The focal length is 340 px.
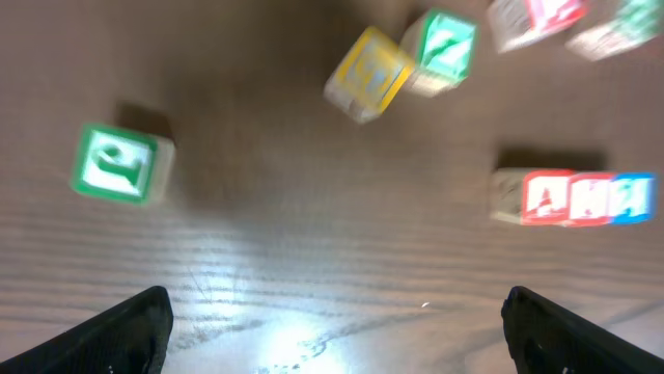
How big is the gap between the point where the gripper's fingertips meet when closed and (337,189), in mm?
109

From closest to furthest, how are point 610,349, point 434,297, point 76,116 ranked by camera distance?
point 610,349 → point 76,116 → point 434,297

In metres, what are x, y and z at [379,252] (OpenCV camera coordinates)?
(0.028, 0.040, 0.207)

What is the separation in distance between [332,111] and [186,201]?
9.5cm

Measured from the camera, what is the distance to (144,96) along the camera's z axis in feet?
0.572

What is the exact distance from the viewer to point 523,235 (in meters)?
0.228

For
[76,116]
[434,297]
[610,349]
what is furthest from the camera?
[434,297]

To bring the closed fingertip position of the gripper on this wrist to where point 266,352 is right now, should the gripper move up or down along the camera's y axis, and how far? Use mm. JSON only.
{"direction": "down", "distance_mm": 64}

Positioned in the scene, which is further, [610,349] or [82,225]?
[82,225]

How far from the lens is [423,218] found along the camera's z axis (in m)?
0.212

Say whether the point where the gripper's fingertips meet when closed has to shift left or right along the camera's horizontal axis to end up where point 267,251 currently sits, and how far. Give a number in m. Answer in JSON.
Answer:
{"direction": "left", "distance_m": 0.037}

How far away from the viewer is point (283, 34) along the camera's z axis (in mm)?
186

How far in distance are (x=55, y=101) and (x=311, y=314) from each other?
0.177 m

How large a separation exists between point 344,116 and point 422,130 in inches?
1.95

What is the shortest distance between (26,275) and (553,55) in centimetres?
33.4

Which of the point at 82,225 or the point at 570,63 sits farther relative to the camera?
the point at 570,63

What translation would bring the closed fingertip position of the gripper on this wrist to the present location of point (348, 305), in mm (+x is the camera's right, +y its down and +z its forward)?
(10, 39, 110)

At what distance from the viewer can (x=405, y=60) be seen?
17.0 cm

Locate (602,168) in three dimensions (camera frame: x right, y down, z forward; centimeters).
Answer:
(19.1, -1.3, 23.7)

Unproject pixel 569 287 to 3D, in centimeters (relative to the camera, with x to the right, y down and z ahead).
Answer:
(16.8, 7.2, 23.9)

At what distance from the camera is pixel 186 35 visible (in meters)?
0.176

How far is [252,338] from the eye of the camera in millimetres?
195

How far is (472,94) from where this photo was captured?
0.696ft

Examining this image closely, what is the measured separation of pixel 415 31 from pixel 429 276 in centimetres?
14.6

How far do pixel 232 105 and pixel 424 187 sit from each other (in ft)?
0.404

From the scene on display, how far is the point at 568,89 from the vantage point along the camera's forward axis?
226 mm
